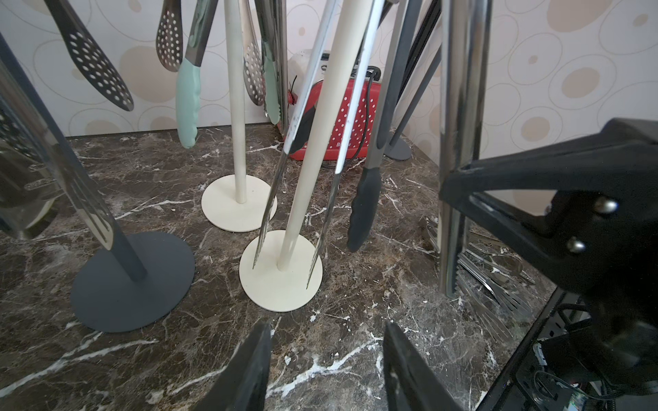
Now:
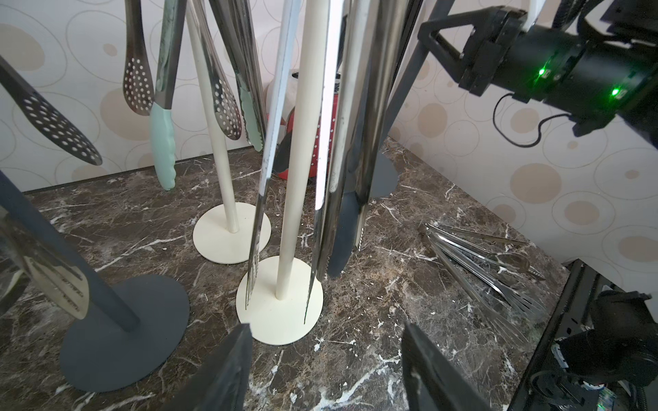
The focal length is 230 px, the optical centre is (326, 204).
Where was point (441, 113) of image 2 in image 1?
hidden
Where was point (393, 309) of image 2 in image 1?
[387, 293]
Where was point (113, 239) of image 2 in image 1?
[124, 194]
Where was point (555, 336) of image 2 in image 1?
[537, 336]
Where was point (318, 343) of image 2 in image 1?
[314, 315]
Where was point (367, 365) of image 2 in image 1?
[359, 340]
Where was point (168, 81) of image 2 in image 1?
[201, 37]
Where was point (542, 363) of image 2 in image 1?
[523, 359]
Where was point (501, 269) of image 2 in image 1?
[494, 270]
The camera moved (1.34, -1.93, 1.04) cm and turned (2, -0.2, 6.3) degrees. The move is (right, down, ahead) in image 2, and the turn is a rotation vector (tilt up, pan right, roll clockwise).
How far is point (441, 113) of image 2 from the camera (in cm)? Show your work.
Same point in image 1: hidden, so can't triangulate
Estimated depth ≈ 75.1 cm
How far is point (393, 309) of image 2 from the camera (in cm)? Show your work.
Same point in image 1: (387, 293)
Lens distortion: small, but non-square pixels can throw off triangulation
Estimated depth ≈ 40.1 cm
